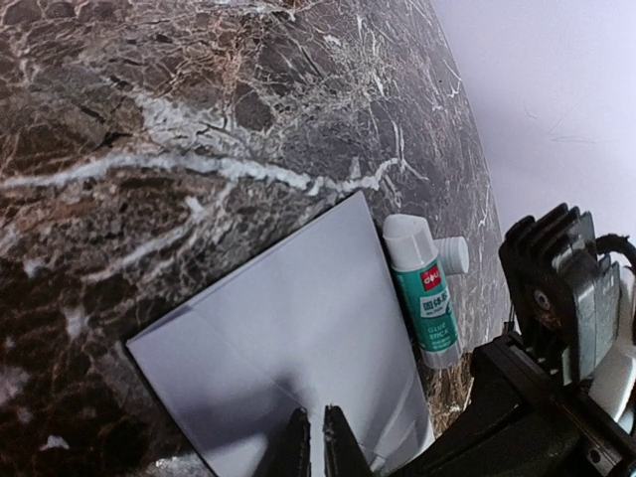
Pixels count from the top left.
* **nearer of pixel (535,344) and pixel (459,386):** pixel (535,344)
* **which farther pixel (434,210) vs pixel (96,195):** pixel (434,210)
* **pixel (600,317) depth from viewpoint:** 6.8 cm
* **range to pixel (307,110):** 12.3 cm
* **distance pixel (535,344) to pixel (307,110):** 12.2 cm
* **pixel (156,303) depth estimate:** 6.9 cm
